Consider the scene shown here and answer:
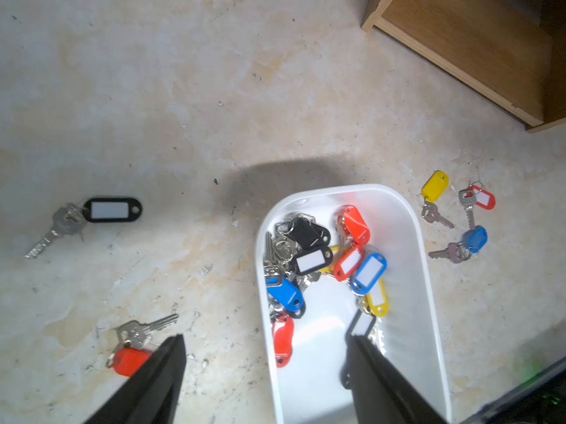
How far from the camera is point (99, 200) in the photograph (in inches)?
8.40

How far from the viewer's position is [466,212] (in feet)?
1.105

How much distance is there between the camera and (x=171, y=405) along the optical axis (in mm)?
80

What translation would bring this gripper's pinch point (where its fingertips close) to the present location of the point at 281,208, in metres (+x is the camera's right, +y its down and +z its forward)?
(0.001, -0.053, 0.101)

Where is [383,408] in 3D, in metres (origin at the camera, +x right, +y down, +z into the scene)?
(0.029, 0.054, 0.071)

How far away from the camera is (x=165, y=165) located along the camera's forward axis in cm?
23.4

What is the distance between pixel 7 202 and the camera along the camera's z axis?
0.639 feet

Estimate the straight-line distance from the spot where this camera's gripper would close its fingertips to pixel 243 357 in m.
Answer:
0.168

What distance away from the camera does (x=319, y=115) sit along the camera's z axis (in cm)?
28.9

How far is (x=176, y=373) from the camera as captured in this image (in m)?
0.083

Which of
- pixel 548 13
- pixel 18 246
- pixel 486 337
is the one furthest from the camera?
pixel 548 13

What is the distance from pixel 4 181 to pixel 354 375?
300 millimetres

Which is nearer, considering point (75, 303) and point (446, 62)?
point (75, 303)

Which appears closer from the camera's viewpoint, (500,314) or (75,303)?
(75,303)

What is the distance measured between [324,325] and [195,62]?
303mm

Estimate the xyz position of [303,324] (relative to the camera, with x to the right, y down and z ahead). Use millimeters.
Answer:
(21, 112, 254)

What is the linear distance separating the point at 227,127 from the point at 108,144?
0.379 ft

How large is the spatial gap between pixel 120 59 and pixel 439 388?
1.412ft

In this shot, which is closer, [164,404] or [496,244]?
[164,404]

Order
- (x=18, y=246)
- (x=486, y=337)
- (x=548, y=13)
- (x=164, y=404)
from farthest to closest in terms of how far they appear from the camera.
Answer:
(x=548, y=13), (x=486, y=337), (x=18, y=246), (x=164, y=404)

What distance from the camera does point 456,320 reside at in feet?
1.025

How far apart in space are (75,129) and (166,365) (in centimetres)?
24.2

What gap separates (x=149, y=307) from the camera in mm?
218

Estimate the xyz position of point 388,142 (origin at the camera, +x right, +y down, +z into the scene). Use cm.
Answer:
(13.6, -8.4, 31.3)

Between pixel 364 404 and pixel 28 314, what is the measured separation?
0.878 feet

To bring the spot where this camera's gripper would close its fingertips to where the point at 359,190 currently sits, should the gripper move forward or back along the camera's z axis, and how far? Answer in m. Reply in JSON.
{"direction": "forward", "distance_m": 0.125}

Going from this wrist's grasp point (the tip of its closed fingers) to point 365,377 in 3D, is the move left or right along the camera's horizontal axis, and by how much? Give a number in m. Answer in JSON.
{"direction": "right", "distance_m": 0.031}
